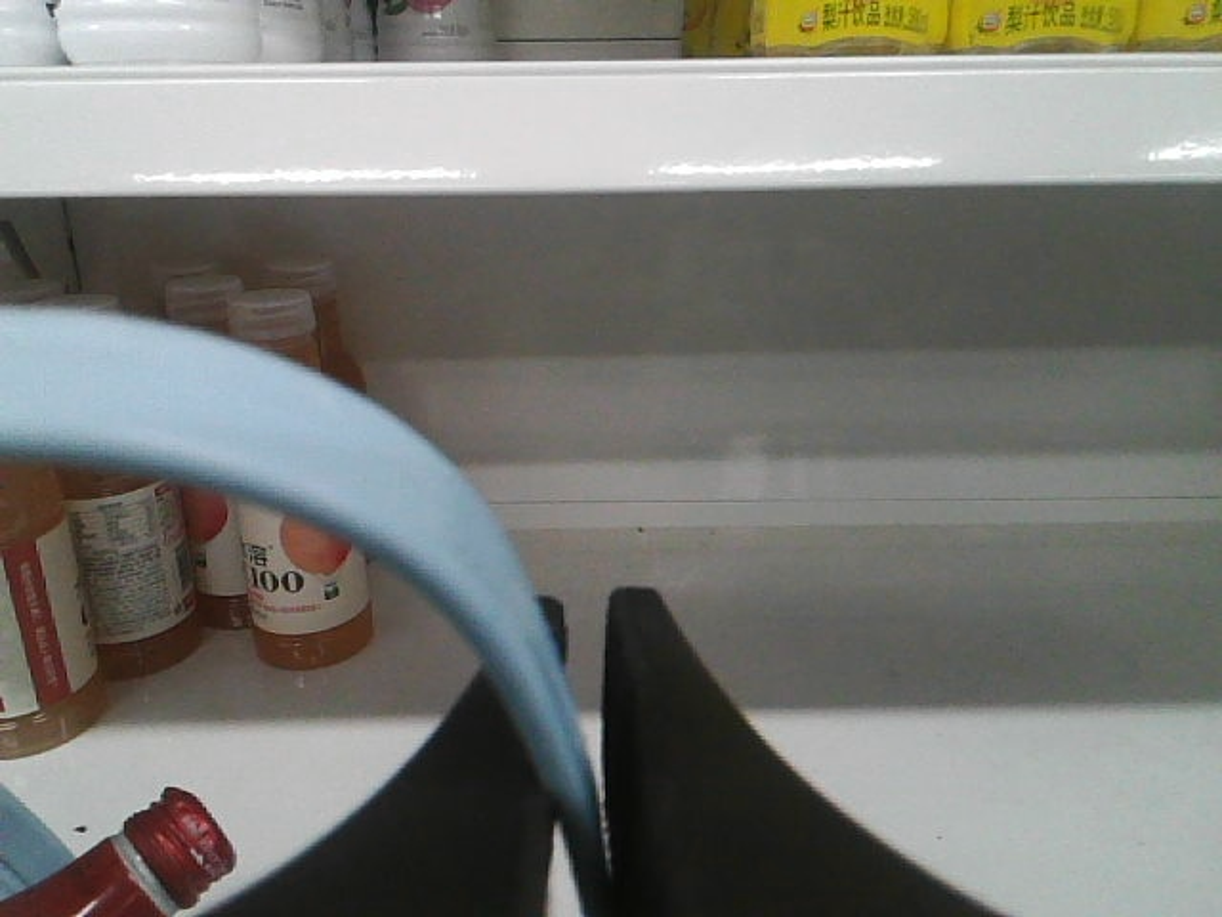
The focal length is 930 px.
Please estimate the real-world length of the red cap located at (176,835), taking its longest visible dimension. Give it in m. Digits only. 0.030
